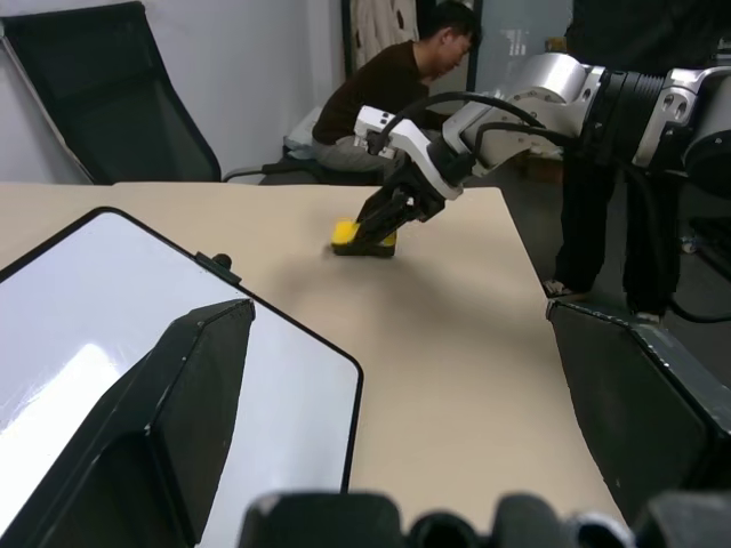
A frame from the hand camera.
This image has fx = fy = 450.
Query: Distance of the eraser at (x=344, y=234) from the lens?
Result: 48.2 cm
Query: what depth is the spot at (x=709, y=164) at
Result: 27.5 cm
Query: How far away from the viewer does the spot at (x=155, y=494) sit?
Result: 6.3 cm
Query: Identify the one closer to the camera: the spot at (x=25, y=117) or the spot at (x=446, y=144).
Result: The spot at (x=446, y=144)
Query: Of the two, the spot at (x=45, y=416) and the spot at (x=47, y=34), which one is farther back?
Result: The spot at (x=47, y=34)
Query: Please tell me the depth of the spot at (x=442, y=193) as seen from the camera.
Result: 40.1 cm
